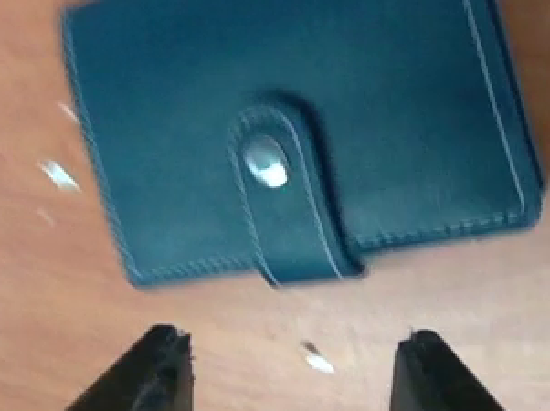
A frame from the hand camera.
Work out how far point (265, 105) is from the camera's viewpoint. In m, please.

Depth: 0.152 meters.

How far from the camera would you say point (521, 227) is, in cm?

Roughly 13.9 centimeters.

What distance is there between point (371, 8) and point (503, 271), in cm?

Somewhere around 6.5 centimeters.

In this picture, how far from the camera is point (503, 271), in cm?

Point (503, 271) sits about 15.9 centimeters away.

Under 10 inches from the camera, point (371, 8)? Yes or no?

Yes

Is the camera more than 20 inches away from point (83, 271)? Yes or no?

No

